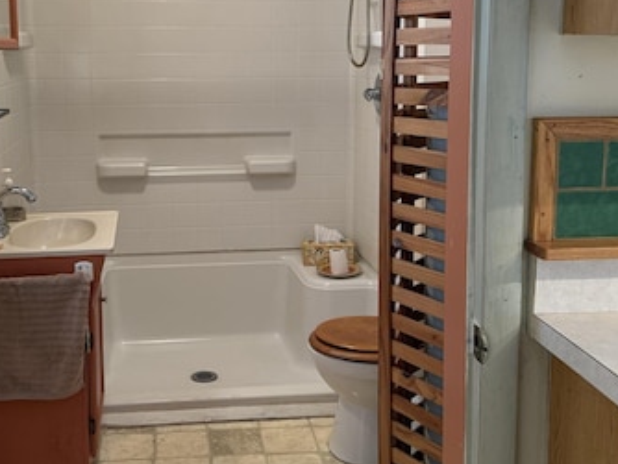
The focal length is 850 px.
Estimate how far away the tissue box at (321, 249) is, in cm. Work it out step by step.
Endpoints: (300, 251), (359, 255)
Real size ≈ 26.8 cm
Size in pixels = sqrt((359 - 300)^2 + (255 - 251)^2) = 59 px
Depth = focal length * real size / size in pixels = 850 * 26.8 / 59 = 386.1 cm
